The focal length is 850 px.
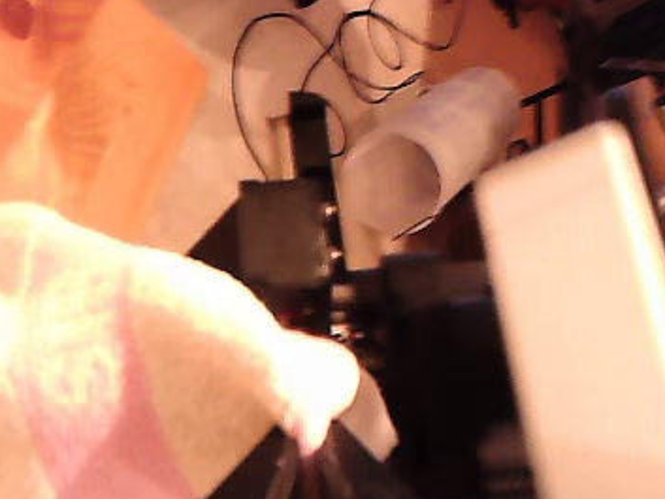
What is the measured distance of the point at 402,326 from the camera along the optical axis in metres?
0.192

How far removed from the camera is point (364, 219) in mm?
2624

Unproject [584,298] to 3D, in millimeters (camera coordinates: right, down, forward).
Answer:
(37, 7, 127)

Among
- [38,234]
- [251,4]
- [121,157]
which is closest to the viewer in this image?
[38,234]

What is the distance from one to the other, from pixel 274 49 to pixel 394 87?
1.888 ft

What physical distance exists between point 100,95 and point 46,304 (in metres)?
0.378

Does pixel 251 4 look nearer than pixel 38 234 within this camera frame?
No

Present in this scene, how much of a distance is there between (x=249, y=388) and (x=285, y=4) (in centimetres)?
236.8

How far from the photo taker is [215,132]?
6.413 ft

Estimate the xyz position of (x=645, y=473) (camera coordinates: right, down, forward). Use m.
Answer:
(0.044, 0.032, 0.122)

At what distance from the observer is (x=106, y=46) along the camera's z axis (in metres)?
0.522

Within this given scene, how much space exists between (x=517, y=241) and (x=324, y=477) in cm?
4.8

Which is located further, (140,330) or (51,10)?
(51,10)

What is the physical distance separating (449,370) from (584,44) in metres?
4.023

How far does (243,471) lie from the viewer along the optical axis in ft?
0.362

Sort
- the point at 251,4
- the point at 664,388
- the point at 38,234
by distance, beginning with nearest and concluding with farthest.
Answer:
the point at 664,388 → the point at 38,234 → the point at 251,4

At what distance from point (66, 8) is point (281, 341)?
43.8 centimetres

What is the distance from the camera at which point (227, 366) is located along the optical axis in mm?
130

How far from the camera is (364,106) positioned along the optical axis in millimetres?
2530

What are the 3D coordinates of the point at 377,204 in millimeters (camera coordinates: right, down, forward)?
(137, -138, 2602)

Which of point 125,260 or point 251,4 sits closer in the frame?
point 125,260

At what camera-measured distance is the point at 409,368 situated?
18.9 centimetres

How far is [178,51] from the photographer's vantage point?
57.2cm
